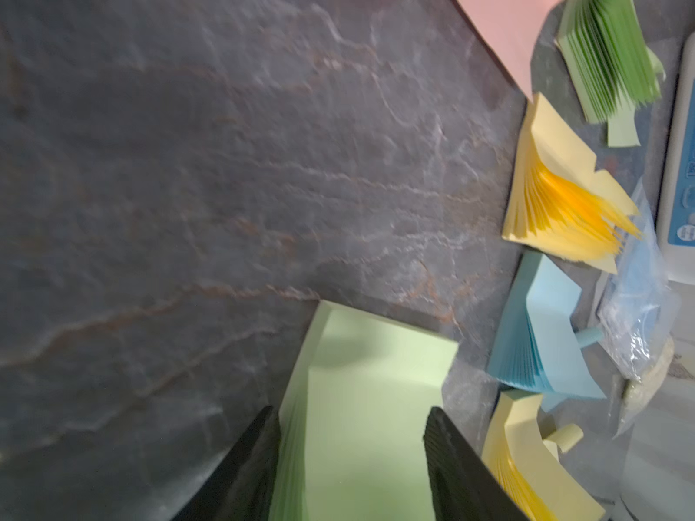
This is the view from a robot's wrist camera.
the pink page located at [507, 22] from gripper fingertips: 18 centimeters
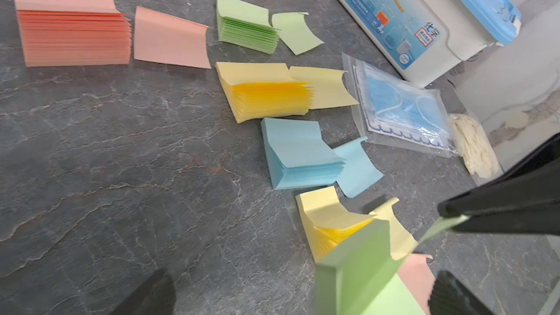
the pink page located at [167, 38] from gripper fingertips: 30 centimeters
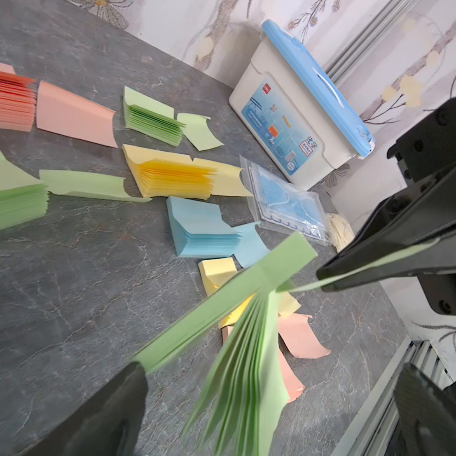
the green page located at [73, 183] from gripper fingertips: 27 centimeters
